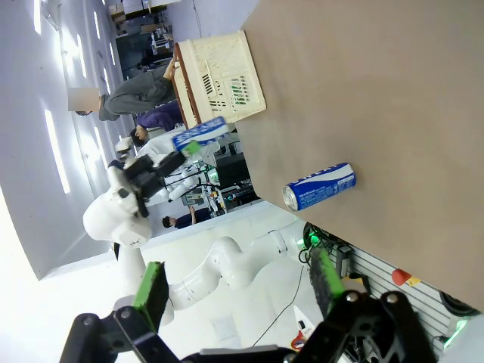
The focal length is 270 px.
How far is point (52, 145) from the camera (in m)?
2.801
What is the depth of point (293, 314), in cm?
133.7
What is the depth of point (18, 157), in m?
2.052
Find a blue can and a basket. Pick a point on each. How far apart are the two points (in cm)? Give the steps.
Blue can: pixel (323, 184), depth ≈ 46.2 cm
Basket: pixel (222, 86), depth ≈ 71.9 cm
Gap across the image ≈ 33.8 cm
Depth gap = 71.9 - 46.2 = 25.7 cm
Total distance = sqrt(gap across the image^2 + depth gap^2) = sqrt(33.8^2 + 25.7^2) = 42.5 cm
